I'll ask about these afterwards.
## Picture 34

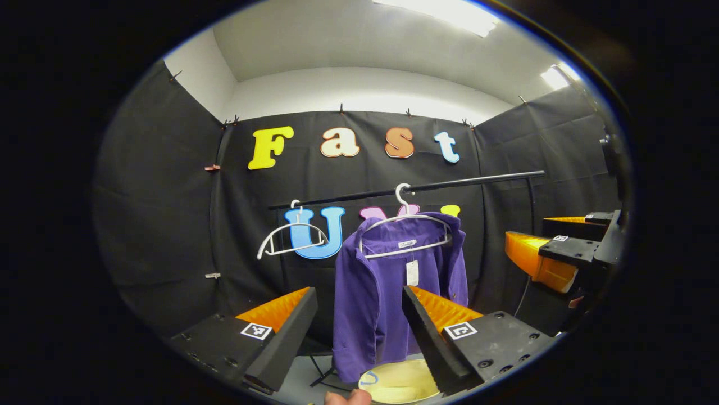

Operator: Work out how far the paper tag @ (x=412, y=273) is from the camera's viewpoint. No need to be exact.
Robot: 42 cm
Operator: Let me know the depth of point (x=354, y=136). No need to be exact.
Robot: 101 cm
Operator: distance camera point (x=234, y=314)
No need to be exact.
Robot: 74 cm
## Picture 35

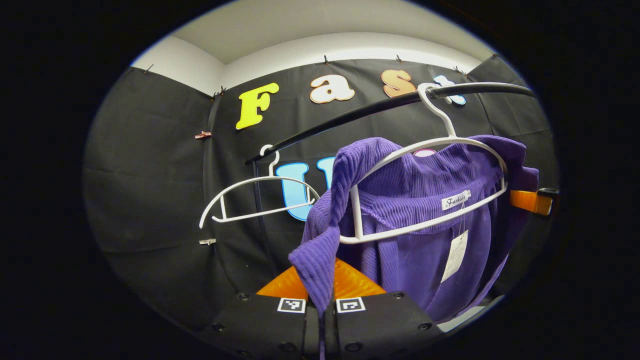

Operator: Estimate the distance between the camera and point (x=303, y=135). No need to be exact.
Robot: 28 cm
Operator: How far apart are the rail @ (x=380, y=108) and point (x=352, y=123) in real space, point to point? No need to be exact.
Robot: 50 cm
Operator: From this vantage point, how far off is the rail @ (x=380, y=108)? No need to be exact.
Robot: 18 cm
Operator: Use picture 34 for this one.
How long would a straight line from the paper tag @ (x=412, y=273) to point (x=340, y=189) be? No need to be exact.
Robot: 65 cm
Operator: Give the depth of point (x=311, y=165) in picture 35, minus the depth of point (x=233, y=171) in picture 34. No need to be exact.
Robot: -22 cm
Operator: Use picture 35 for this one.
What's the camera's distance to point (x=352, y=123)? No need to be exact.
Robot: 65 cm
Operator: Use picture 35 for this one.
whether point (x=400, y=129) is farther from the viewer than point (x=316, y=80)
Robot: nope
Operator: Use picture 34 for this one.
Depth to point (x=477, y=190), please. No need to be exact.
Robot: 97 cm
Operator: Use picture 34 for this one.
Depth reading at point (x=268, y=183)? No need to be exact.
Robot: 92 cm
